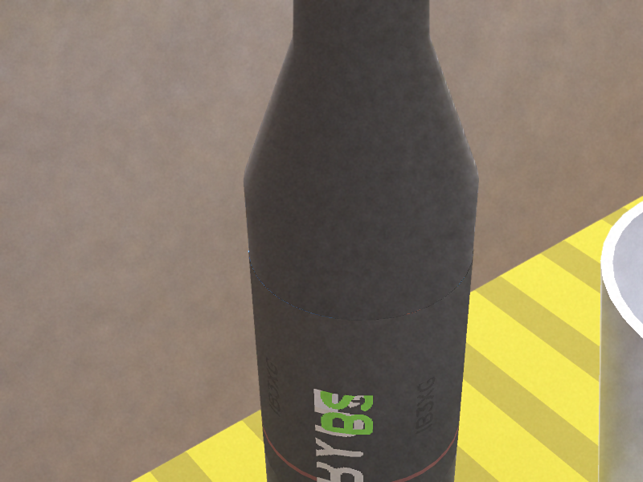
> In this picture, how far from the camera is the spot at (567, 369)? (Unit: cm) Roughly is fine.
42 cm.
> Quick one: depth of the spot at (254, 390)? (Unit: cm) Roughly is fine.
83 cm.
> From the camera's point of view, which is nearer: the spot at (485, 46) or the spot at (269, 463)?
The spot at (269, 463).
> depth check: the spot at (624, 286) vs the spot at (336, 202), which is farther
The spot at (624, 286).
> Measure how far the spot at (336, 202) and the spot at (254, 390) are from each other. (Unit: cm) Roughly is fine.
58 cm.
